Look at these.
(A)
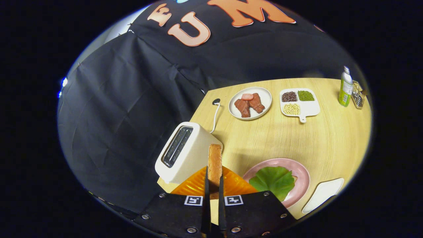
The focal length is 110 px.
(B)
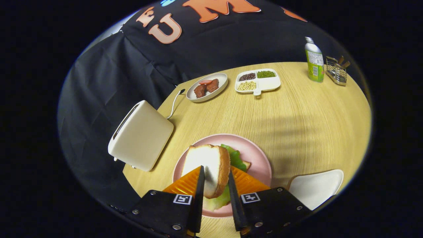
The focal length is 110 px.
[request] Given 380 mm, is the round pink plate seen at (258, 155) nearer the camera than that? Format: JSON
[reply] {"answer": true}
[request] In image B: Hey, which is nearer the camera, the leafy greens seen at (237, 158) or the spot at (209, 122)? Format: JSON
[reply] {"answer": "leafy greens seen at (237, 158)"}
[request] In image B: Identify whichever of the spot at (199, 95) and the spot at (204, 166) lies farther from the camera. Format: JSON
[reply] {"answer": "spot at (199, 95)"}
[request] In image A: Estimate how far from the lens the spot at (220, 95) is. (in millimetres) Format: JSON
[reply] {"answer_mm": 681}
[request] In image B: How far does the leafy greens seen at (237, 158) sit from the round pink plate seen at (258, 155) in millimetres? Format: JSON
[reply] {"answer_mm": 38}
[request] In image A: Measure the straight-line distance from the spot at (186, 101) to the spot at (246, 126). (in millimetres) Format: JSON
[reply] {"answer_mm": 764}
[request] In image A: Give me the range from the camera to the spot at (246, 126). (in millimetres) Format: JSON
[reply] {"answer_mm": 411}
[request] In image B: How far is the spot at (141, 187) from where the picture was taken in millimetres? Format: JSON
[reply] {"answer_mm": 262}
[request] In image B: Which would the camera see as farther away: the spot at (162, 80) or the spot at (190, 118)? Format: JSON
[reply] {"answer": "spot at (162, 80)"}
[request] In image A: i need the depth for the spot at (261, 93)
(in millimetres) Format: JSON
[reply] {"answer_mm": 469}
